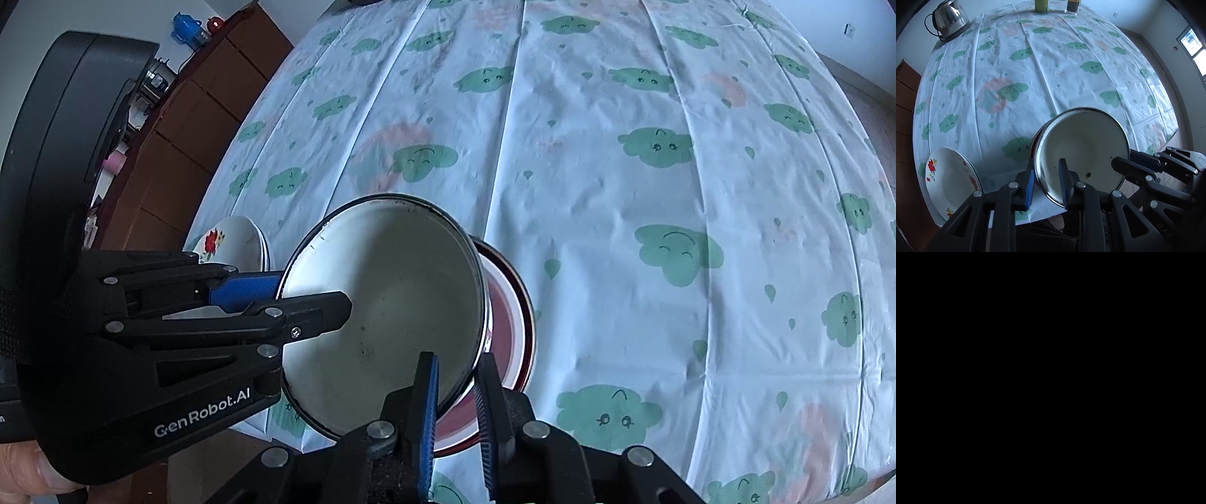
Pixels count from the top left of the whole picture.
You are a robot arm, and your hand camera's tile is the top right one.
how far behind the white enamel bowl at <1082, 143>, depth-wise, is the cloud-print cloth at <1051, 73>?
The cloud-print cloth at <1051, 73> is 10.7 cm farther back.

Which is nearer in depth, pixel <1091, 91> or pixel <1082, 205>?
Going with pixel <1082, 205>.

the depth at pixel <1084, 158>?
14.3 cm from the camera.

What depth would a depth sensor at the camera report for pixel <946, 129>?
21.2 cm or so.

Which is further into the scene, pixel <980, 58> or pixel <1050, 177>?
That's pixel <980, 58>.

